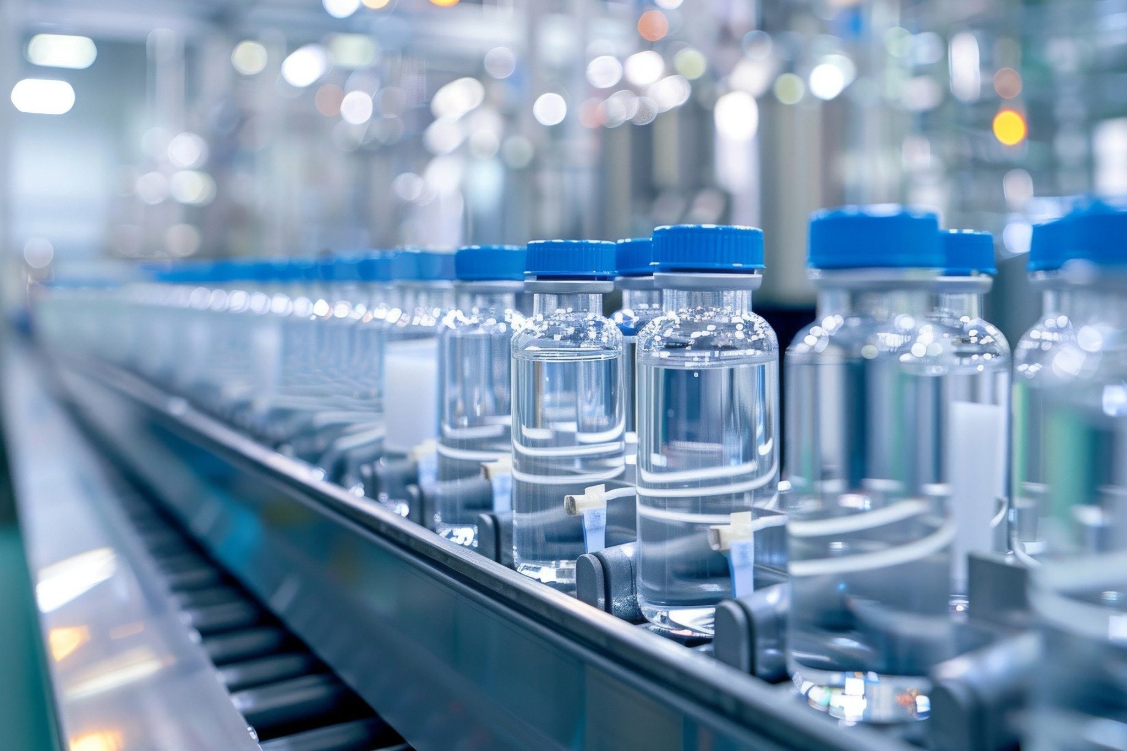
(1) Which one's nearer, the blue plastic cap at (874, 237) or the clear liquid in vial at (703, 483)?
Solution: blue plastic cap
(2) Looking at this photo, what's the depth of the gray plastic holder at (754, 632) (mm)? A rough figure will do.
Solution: 293
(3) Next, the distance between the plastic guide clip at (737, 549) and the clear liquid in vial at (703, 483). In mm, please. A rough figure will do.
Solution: 31
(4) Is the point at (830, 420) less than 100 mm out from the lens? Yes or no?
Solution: No.
